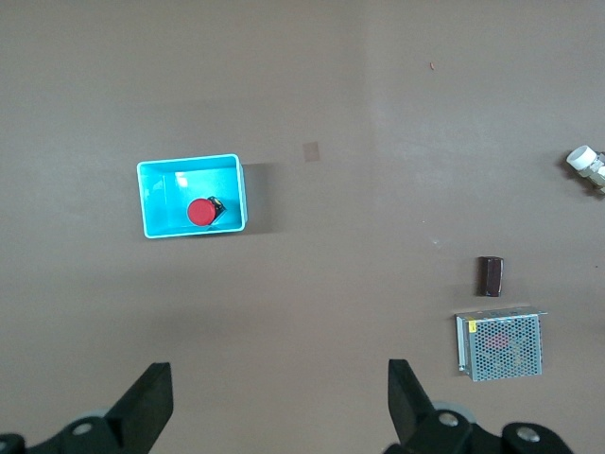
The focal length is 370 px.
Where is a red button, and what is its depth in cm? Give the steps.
Location: (200, 212)
Edge pixels: (187, 212), (215, 212)
Apparent span = 215 - 187 = 28 px
Real span ~ 3.8 cm
Distance = focal length * real span / apparent span = 370 * 3.8 / 28 = 50.2 cm
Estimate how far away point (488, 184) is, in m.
0.581
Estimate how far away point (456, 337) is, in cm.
60.1
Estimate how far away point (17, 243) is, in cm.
58.9
